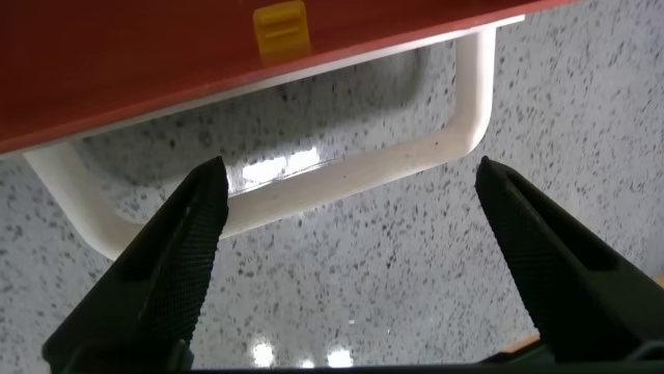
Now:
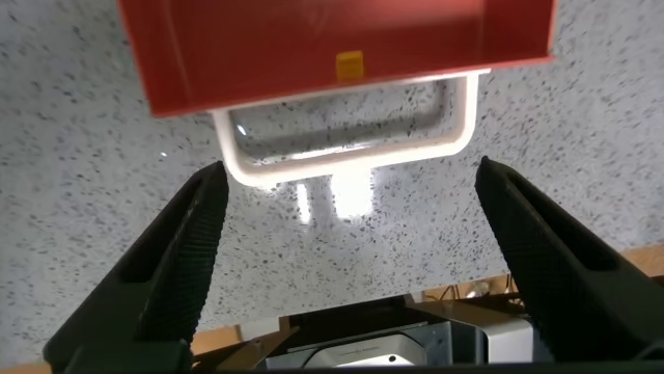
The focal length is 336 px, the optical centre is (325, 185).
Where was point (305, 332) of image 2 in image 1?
out of view
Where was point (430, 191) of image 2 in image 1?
[413, 311]
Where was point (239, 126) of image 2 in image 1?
hidden
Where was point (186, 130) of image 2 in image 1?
hidden
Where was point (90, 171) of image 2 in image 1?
out of view
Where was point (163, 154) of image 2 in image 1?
hidden
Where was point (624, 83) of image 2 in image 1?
[597, 172]
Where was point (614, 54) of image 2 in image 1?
[590, 148]
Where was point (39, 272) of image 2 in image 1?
out of view
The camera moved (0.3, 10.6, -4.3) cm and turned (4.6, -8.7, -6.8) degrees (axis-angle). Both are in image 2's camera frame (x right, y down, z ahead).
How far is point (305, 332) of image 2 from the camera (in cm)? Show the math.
In image 1: out of view, so can't triangulate
Depth ≈ 37.3 cm
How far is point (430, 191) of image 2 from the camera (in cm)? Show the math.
In image 1: (413, 311)
Lens distortion: small
Without the rotation = (413, 311) rotated by (-4.6, 8.7, 6.8) degrees = (456, 364)
Parallax in y = 364 − 191 = 173 px
Pixels from centre = 364 − 185 = 179 px
Depth = (focal length × move down − pixels from centre × move ahead) / parallax = (336 × 10.6 − 179 × (-4.3)) / 173 = (3561.6 − (-769.7)) / 173 = 4331.3 / 173 = 25.0 cm
